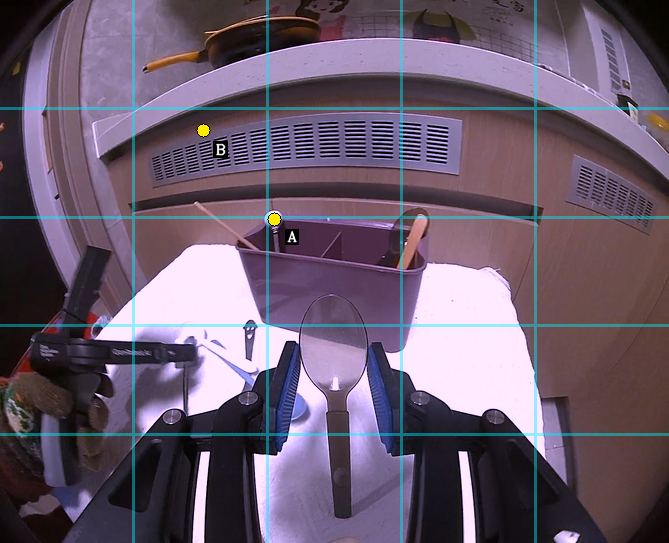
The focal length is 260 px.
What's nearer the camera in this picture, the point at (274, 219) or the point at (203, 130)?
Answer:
point at (274, 219)
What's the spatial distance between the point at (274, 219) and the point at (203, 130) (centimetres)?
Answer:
25.6
